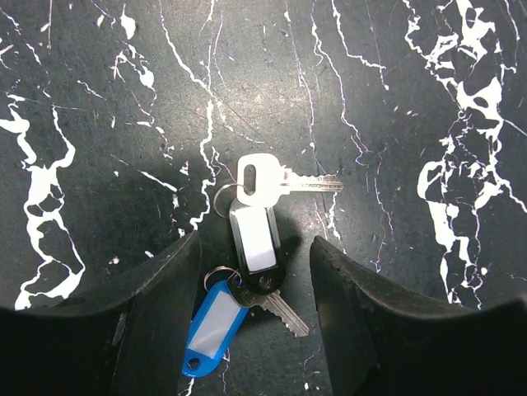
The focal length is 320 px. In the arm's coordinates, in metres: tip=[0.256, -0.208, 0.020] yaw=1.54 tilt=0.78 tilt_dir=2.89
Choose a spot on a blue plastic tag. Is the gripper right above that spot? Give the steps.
Blue plastic tag: pixel (220, 315)
Where the gripper would land: (253, 240)
Offset right in the picture ≈ -0.015 m
Offset up in the picture ≈ -0.035 m
Picture right, in the arm's axes = (cos(yaw), sin(yaw)) = (cos(1.54), sin(1.54)) = (0.031, 1.000)
Picture up, in the arm's axes = (-sin(yaw), cos(yaw)) = (-1.000, 0.031)
Move = offset right × picture right + offset up × picture up = -0.015 × (0.031, 1.000) + (-0.035) × (-1.000, 0.031) = (0.035, -0.016) m
Target = tip + move = (0.256, -0.208) + (0.035, -0.016) = (0.291, -0.224) m
Distance to move = √(0.035² + (-0.016)²) = 0.038 m
Lined up (within 0.02 m)? 0.038 ≥ 0.02, so no
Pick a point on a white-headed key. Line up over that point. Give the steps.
White-headed key: pixel (275, 181)
Where the gripper would land: (253, 240)
Offset right in the picture ≈ 0.011 m
Offset up in the picture ≈ 0.028 m
Picture right, in the arm's axes = (cos(yaw), sin(yaw)) = (cos(1.54), sin(1.54)) = (0.031, 1.000)
Picture up, in the arm's axes = (-sin(yaw), cos(yaw)) = (-1.000, 0.031)
Move = offset right × picture right + offset up × picture up = 0.011 × (0.031, 1.000) + 0.028 × (-1.000, 0.031) = (-0.028, 0.012) m
Target = tip + move = (0.256, -0.208) + (-0.028, 0.012) = (0.228, -0.196) m
Distance to move = √((-0.028)² + 0.012²) = 0.030 m
Lined up already (within 0.02 m)? 0.030 ≥ 0.02, so no
